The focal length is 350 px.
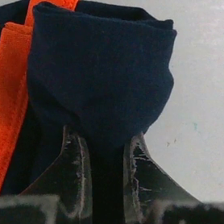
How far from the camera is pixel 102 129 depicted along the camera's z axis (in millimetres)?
121

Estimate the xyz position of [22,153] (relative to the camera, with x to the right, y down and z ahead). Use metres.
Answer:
(-0.034, 0.016, 0.134)

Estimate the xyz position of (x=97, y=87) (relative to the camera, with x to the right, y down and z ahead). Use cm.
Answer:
(-0.5, -0.9, 12.1)

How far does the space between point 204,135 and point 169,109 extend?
25 millimetres

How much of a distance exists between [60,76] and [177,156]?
0.285ft

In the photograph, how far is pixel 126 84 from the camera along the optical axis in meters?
0.123

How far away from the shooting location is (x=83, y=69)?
0.121 m

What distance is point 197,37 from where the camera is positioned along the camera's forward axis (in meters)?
0.183

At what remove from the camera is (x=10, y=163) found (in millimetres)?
132

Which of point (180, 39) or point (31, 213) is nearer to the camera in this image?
point (31, 213)

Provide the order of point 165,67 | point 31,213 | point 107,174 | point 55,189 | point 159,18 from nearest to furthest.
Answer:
1. point 31,213
2. point 55,189
3. point 107,174
4. point 165,67
5. point 159,18

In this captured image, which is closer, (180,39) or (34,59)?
(34,59)

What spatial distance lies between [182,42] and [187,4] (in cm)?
2.1

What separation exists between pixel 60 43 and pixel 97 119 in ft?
0.098

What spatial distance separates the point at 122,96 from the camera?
4.82 inches

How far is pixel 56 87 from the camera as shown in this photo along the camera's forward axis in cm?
12.3

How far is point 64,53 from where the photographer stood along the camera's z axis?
12.1 centimetres

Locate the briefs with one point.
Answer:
[94,73]
